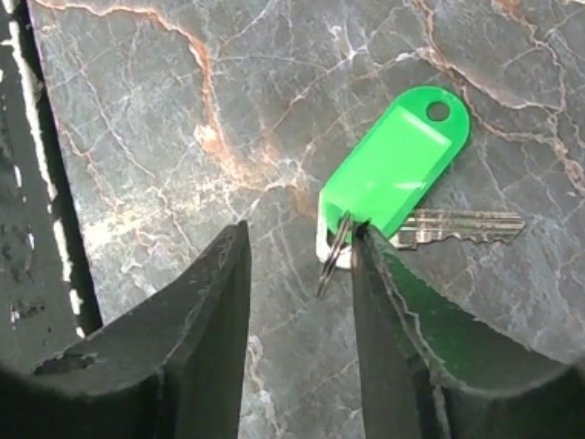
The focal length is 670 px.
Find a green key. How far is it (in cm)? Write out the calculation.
Pixel: (380, 183)
Edges: (351, 219), (453, 94)
Size in the image = √((453 − 351)² + (219 − 94)²) = 161 px
Actual size ≈ 4.3 cm
Distance from the camera = focal length × actual size ÷ size in the image = 670 × 4.3 ÷ 161 = 17.9 cm
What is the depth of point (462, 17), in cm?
18.4
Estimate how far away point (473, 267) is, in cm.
16.9
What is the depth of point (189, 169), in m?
0.187
